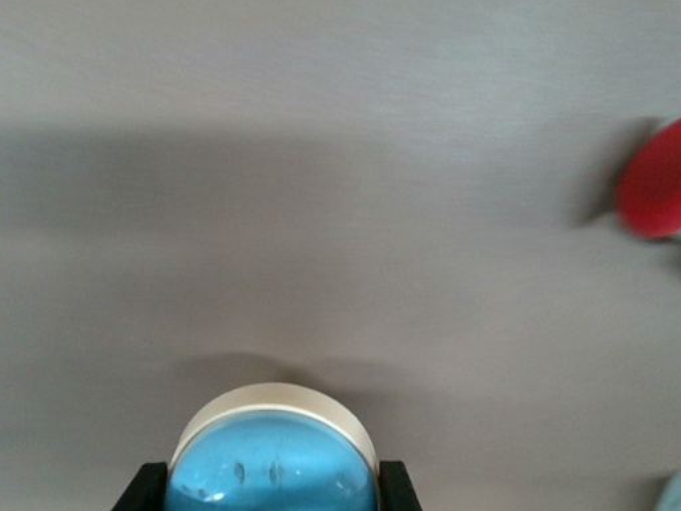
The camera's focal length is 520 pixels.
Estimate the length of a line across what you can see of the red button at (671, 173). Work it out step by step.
True span ≈ 3.5 cm
Edges: (671, 123), (671, 238)
Span in the image = 238 - 123 = 115 px
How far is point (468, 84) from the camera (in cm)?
15.6
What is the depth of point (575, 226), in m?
0.168
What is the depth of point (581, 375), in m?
0.183
